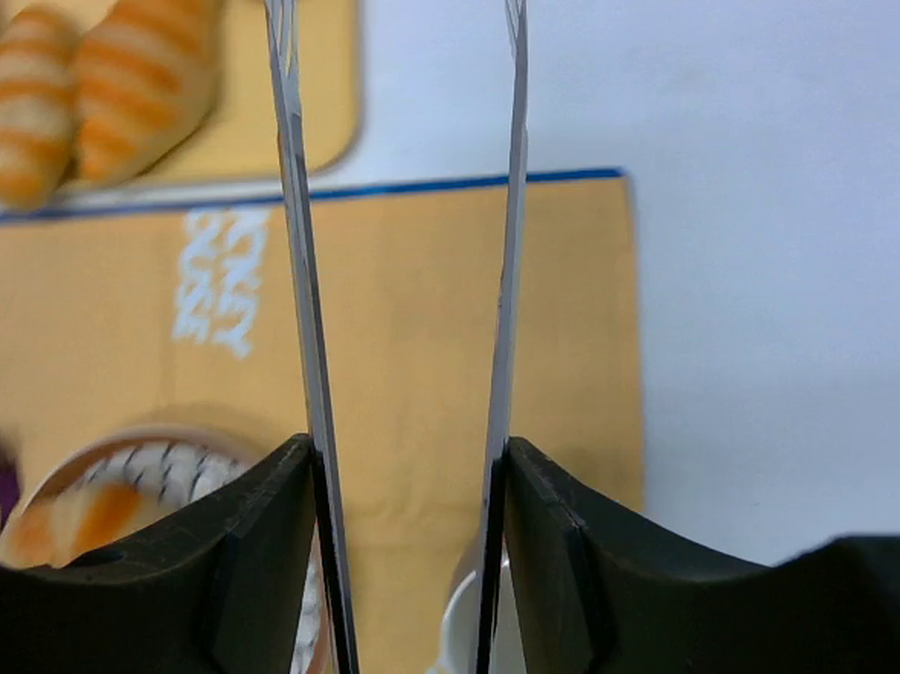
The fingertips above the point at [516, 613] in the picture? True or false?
True.

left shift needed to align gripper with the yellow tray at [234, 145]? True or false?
True.

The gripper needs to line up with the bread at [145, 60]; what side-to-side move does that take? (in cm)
Left: 14.8 cm.

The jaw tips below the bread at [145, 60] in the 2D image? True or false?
True.

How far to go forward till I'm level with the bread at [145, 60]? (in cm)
26.5 cm.

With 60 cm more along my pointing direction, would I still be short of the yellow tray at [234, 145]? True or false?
False.

